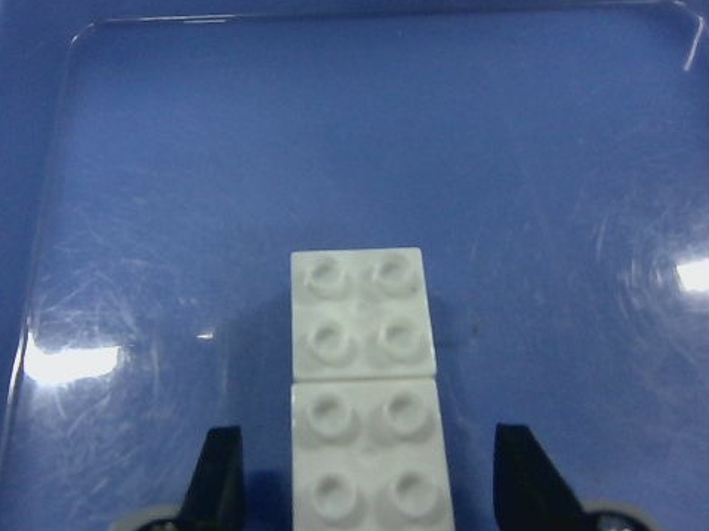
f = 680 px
The alignment correction needed for the block @ (361,326) in the end effector's frame is 2 mm left and 33 mm up.
The off-center distance of the tray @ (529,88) from the gripper centerline is 57 mm right.
